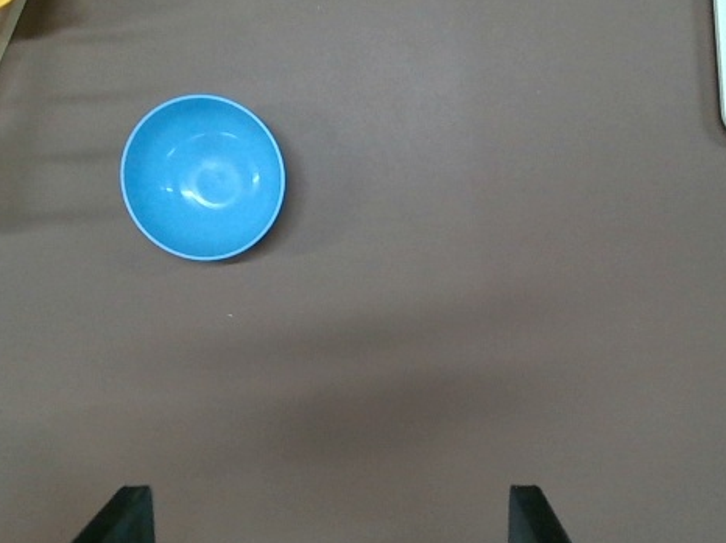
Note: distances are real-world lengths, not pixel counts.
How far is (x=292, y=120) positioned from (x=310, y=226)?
3.79 inches

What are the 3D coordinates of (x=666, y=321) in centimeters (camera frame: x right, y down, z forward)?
(28.6, 4.7, 56.3)

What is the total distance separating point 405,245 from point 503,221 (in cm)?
9.2

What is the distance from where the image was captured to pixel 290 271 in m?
0.559

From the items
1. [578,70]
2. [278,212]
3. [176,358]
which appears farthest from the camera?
[176,358]

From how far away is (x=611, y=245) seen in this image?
554 mm

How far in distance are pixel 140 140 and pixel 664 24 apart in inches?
18.36

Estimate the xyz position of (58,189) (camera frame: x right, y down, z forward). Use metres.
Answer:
(-0.277, -0.075, 0.551)

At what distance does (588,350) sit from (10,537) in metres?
0.591

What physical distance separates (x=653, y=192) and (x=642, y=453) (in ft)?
0.827

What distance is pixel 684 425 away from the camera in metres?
0.575

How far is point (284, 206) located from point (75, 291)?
211 millimetres

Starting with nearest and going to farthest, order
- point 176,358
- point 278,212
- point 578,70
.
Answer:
1. point 278,212
2. point 578,70
3. point 176,358

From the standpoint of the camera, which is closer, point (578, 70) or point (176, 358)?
point (578, 70)

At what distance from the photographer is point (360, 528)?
590 mm

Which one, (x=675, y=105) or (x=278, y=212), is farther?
(x=675, y=105)

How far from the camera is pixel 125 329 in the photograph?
567 mm

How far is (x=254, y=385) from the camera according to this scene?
0.573m

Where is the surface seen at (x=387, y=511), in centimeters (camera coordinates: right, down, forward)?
(2.4, 23.4, 58.8)

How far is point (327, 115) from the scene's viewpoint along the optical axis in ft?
1.775

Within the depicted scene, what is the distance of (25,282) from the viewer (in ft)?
1.844

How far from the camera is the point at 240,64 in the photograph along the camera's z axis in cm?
53.6

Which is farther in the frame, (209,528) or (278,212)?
(209,528)
